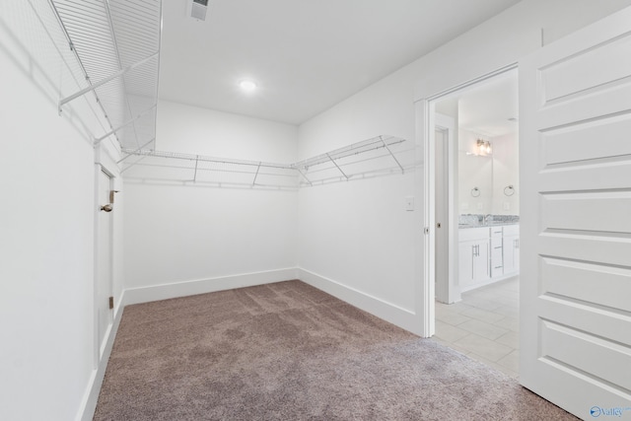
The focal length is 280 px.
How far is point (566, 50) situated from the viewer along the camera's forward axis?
1.45 meters

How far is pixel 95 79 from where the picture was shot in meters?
1.52

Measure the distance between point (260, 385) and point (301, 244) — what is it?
8.20ft

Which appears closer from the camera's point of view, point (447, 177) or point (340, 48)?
point (340, 48)

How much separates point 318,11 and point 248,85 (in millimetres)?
1274

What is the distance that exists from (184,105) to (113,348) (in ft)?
8.70

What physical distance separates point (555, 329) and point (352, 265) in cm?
185

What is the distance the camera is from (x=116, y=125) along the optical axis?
2348 mm

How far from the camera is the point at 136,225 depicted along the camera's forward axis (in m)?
3.11

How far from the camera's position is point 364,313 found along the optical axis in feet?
9.38

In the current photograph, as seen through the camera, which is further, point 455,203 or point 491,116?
point 491,116

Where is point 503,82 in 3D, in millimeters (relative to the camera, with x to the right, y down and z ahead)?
(1970, -1344, 2920)

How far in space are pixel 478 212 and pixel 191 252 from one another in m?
4.83

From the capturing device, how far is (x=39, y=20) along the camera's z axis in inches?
36.4

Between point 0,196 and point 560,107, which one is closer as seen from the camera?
point 0,196

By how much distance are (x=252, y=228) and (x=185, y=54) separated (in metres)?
2.16

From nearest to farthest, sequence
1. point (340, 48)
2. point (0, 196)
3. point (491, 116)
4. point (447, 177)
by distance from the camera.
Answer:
point (0, 196)
point (340, 48)
point (447, 177)
point (491, 116)

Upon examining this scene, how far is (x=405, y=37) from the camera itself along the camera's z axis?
210 centimetres

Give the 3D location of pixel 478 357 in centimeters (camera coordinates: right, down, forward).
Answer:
(119, 107, 203)

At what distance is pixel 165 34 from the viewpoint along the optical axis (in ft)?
6.72

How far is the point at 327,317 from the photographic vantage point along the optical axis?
8.93 ft

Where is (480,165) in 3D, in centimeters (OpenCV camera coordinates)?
(300, -82, 506)

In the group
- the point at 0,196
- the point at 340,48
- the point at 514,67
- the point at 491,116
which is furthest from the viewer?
the point at 491,116
